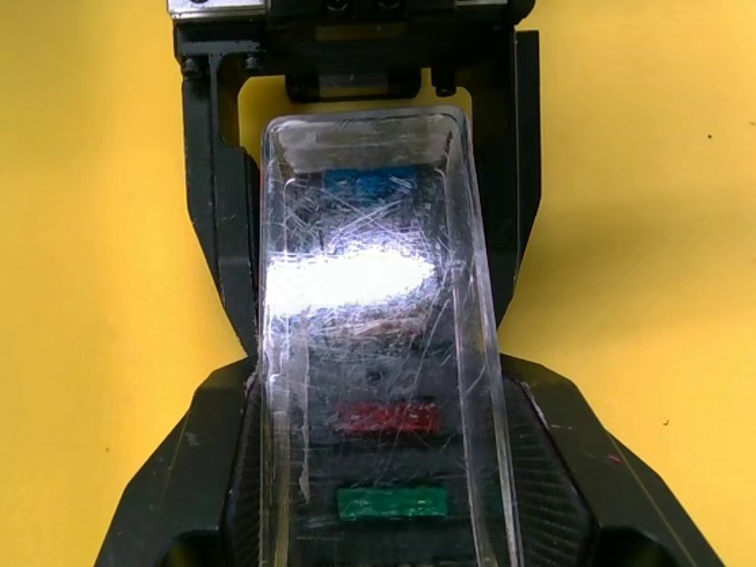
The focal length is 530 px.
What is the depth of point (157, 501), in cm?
6.2
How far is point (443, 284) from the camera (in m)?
0.095
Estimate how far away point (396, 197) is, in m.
0.100
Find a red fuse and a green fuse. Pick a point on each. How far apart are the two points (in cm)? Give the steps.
Red fuse: at (359, 417), depth ≈ 9.0 cm
Green fuse: at (423, 501), depth ≈ 8.6 cm
Offset across the image ≈ 1.7 cm
Depth offset = 9.0 − 8.6 = 0.4 cm
Total distance = √(offset across the image² + depth offset²) = √(1.7² + 0.4²) = 1.7 cm
